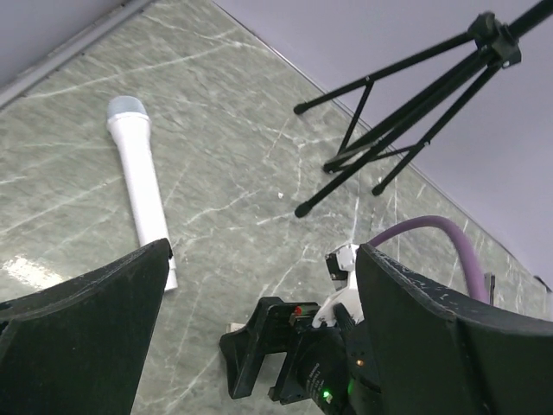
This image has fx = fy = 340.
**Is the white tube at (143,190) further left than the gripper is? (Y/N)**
Y

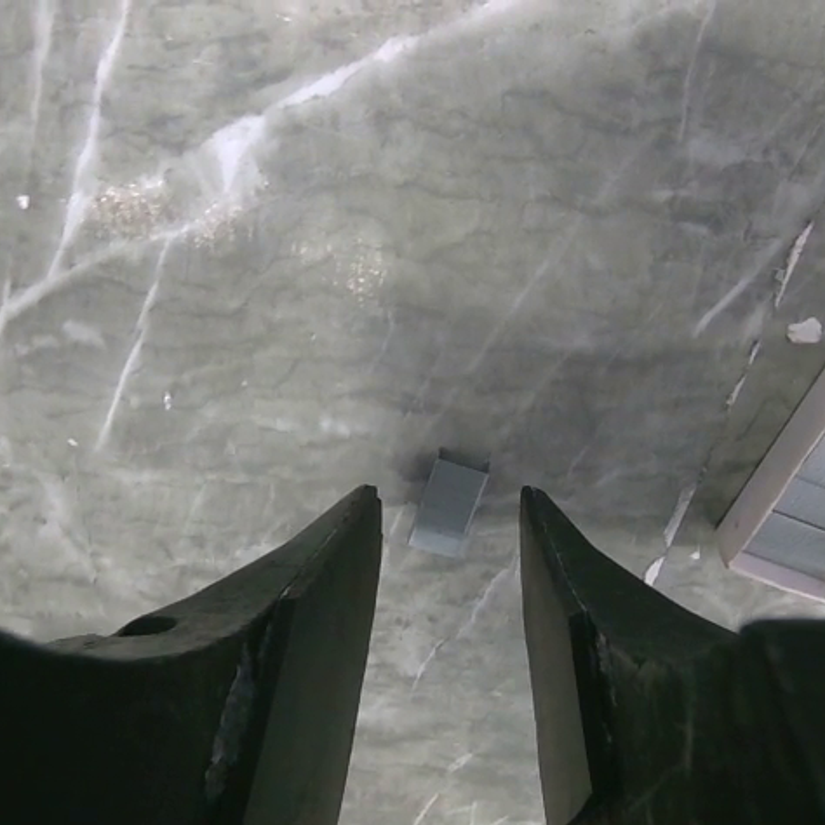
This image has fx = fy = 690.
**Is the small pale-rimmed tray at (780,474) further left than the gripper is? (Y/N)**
N

